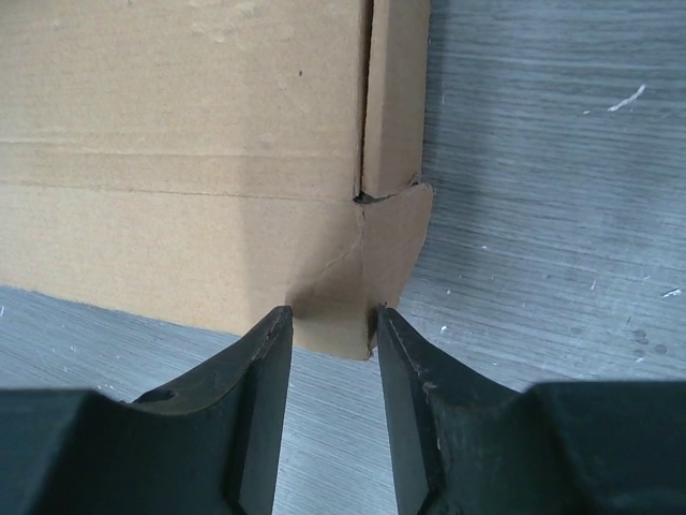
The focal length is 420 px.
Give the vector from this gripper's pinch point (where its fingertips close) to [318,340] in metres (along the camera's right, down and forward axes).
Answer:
(-0.004, 0.010, 0.003)

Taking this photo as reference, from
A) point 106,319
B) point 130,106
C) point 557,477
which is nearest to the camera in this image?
point 557,477

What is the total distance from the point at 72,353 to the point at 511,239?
0.303 metres

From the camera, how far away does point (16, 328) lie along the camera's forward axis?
0.322m

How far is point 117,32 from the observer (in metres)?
0.146

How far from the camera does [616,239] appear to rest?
0.158 metres

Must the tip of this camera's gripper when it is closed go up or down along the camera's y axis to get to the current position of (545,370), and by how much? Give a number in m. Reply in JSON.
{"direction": "down", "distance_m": 0.028}

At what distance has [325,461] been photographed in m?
0.234

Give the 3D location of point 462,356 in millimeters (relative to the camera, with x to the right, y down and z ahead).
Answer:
(57, 43, 191)

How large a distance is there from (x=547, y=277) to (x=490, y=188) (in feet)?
0.140

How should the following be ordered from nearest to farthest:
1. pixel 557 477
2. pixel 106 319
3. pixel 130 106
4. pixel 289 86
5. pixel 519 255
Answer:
pixel 557 477
pixel 289 86
pixel 130 106
pixel 519 255
pixel 106 319

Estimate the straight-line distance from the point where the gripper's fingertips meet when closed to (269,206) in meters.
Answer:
0.043

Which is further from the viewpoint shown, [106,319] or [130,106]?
[106,319]

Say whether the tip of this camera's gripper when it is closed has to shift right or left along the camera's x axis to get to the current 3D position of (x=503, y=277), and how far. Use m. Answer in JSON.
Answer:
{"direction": "right", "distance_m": 0.072}

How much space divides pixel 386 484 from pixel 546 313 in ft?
0.404

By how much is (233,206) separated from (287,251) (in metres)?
0.025

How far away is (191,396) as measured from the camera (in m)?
0.073

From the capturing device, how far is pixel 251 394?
0.084 meters

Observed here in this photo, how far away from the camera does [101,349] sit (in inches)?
11.34

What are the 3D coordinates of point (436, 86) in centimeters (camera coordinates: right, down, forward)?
(4.0, -7.2, 17.0)

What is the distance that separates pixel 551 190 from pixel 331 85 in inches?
3.82

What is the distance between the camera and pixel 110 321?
0.912ft

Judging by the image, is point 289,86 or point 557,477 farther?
point 289,86

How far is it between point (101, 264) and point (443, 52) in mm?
168

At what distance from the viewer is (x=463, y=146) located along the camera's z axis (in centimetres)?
17.2

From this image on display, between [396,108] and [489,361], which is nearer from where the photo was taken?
[396,108]

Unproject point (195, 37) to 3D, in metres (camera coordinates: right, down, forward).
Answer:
(-0.046, -0.073, 0.135)
